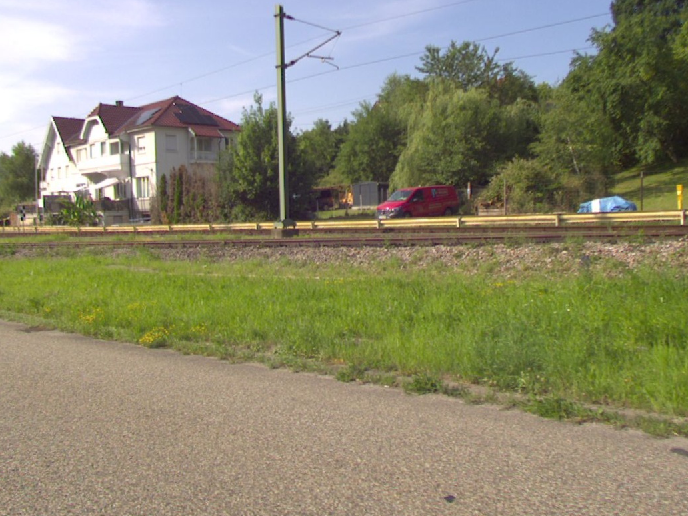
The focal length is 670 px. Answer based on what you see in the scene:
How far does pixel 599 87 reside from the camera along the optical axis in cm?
4040

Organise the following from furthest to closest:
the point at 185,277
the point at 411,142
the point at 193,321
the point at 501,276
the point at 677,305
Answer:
1. the point at 411,142
2. the point at 185,277
3. the point at 501,276
4. the point at 193,321
5. the point at 677,305

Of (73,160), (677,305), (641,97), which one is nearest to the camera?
(677,305)

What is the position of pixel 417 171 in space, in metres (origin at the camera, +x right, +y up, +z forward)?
(4.57, 5.34, 42.09)

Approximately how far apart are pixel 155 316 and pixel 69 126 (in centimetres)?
7062

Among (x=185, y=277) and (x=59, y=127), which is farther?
(x=59, y=127)

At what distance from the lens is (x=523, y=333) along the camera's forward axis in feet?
22.6

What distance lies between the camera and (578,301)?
26.7 ft

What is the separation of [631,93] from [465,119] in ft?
34.9

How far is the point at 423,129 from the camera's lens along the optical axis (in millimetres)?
44841

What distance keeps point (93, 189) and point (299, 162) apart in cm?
3438

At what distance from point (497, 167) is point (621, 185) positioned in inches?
334

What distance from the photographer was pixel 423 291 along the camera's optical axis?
9.98 metres

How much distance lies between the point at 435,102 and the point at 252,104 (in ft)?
39.5

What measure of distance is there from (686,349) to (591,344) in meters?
0.85

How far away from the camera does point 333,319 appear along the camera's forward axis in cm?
893

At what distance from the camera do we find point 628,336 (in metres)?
6.87

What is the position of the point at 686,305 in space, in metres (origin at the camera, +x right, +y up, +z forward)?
(4.09, -0.55, 8.24)

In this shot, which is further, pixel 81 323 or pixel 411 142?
pixel 411 142

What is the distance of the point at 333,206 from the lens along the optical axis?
61645 mm

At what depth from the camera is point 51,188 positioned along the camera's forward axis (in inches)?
2934

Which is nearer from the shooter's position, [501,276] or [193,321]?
[193,321]

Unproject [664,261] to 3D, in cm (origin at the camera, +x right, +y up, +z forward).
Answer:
(531, -4, 1139)
